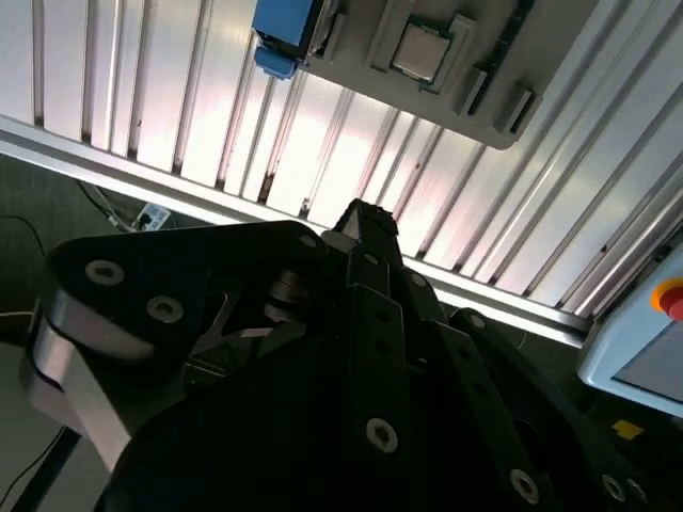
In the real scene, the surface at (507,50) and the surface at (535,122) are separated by 0.076 m, point to point.
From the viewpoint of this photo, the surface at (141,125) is 0.358 m away.
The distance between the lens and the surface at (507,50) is 0.289 m.
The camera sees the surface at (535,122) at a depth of 0.342 m.
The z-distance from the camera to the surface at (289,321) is 0.109 m.
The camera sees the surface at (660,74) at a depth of 0.318 m.
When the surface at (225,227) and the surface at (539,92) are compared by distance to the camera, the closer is the surface at (225,227).
